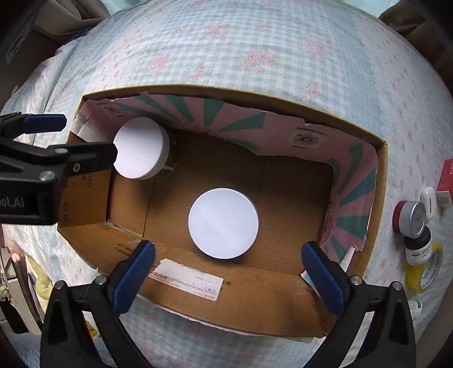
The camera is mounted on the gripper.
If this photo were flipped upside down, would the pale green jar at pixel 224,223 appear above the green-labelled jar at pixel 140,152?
yes
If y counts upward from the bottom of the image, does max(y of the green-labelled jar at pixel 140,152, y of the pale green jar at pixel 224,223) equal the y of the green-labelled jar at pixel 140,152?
yes
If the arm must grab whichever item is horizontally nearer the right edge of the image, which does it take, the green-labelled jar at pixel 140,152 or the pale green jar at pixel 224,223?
the pale green jar
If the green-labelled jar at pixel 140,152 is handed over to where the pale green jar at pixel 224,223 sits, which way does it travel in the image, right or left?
right
